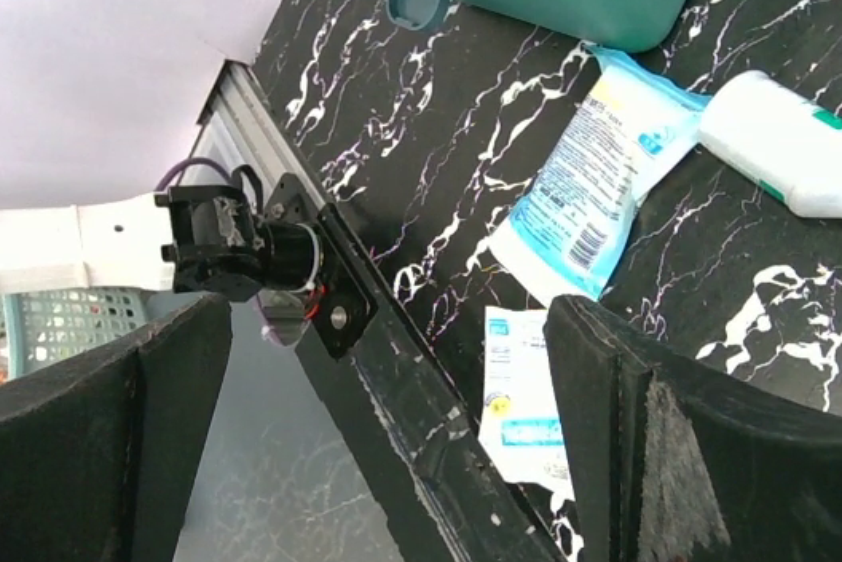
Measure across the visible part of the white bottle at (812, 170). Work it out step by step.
Real span ≈ 4.3 cm
Edges: (791, 209), (841, 120)
Span in pixels = √((841 - 791)² + (209 - 120)²) = 102 px
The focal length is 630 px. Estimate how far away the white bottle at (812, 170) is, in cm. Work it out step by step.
Distance from the camera = focal length × real span / span in pixels = 630 × 4.3 / 102 = 26.6 cm
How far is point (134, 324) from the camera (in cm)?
82.7
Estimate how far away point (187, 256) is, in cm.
46.7
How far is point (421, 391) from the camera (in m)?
0.482
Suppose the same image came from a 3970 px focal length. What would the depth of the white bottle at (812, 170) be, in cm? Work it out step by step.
Distance from the camera = focal length × real span / span in pixels = 3970 × 4.3 / 102 = 167.4 cm
